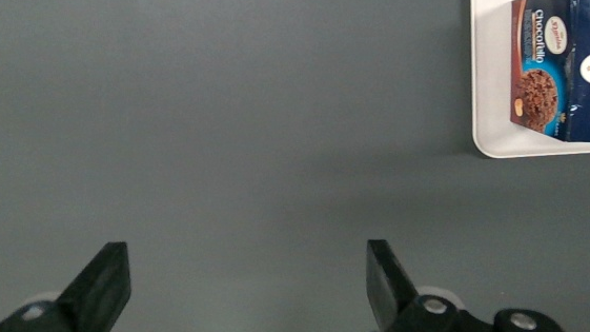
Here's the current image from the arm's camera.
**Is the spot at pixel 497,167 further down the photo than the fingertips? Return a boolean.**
False.

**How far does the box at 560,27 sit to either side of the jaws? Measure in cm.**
Right: 29 cm.

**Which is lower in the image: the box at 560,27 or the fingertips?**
The fingertips.

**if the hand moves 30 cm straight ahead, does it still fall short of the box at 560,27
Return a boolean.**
False

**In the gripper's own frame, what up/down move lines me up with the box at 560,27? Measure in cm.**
Up: 9 cm.

